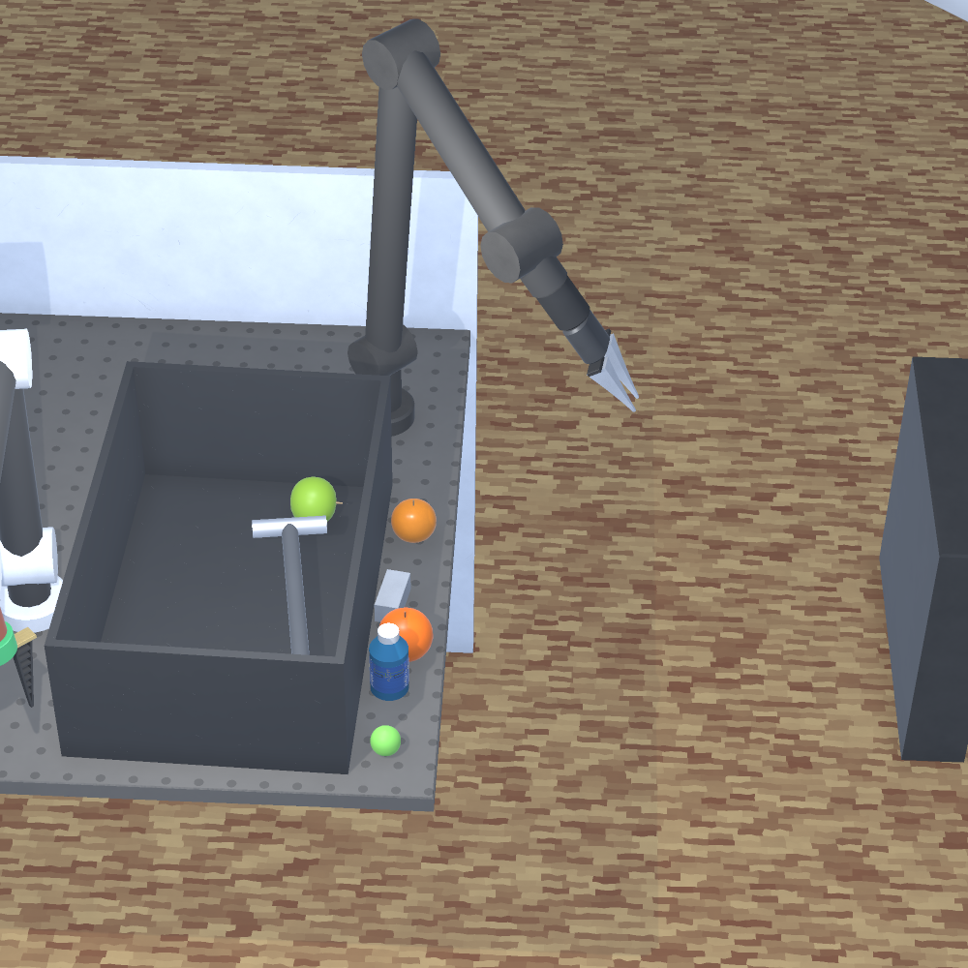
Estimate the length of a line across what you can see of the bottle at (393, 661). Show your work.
Physical span ≈ 5.3 cm
Opposite edges: (370, 662), (408, 661)
Span in pixels = √((408 - 370)² + (662 - 661)²) = 38 px
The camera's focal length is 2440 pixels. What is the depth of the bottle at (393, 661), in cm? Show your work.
Distance = focal length · physical span / span in pixels = 2440 · 5.3 / 38 = 340.3 cm
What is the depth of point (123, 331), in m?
4.089
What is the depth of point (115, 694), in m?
3.292
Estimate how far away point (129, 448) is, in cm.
367.7
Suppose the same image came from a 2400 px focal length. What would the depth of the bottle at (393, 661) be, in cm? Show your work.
Distance = focal length · physical span / span in pixels = 2400 · 5.3 / 38 = 334.7 cm
